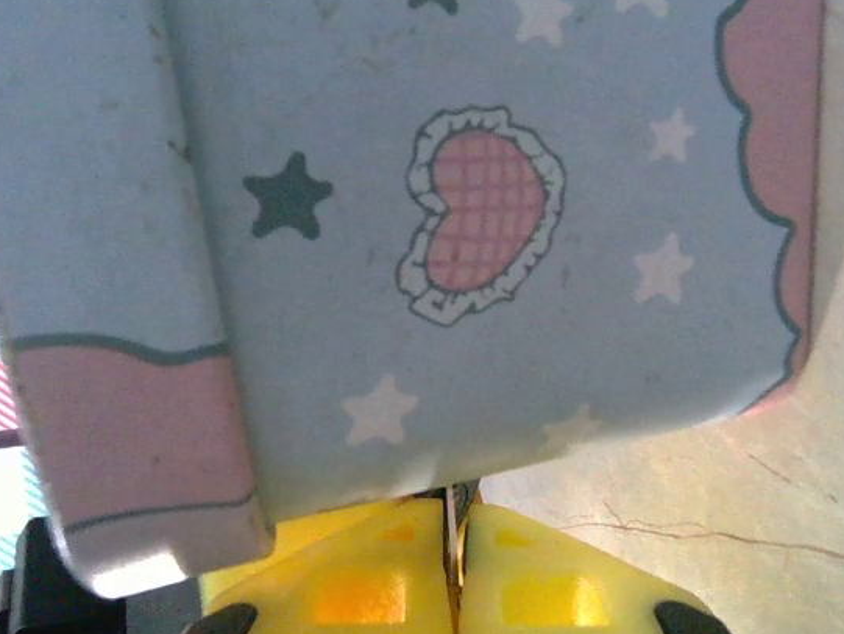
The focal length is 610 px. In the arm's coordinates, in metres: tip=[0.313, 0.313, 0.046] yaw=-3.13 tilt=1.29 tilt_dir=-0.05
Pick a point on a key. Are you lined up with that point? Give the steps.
Key: pixel (454, 509)
Where the gripper would land if it went straight down: (657, 491)
Offset right in the image ≈ 0.004 m
Offset up in the image ≈ 0.009 m (measured in the arm's xy plane; from this camera angle, the point appears below the landing spot)
Image right, in the arm's axes = (cos(yaw), sin(yaw)) = (cos(-3.13), sin(-3.13)) = (-1.000, -0.012)
Image up, in the arm's axes = (-sin(yaw), cos(yaw)) = (0.012, -1.000)
Move = offset right × image right + offset up × image up = 0.004 × (-1.000, -0.012) + 0.009 × (0.012, -1.000) = (-0.004, -0.009) m
Target = tip + move = (0.313, 0.313) + (-0.004, -0.009) = (0.309, 0.304) m
Distance to move = √((-0.004)² + (-0.009)²) = 0.010 m
Lined up (within 0.02 m)? 0.010 < 0.02, so yes
